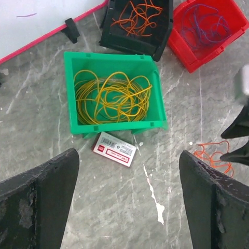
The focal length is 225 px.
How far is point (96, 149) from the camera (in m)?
0.373
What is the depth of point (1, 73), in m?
0.356
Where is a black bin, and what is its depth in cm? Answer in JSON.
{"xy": [161, 36], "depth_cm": 42.6}
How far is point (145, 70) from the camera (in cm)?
40.6
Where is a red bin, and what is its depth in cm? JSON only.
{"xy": [234, 21], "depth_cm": 50.4}
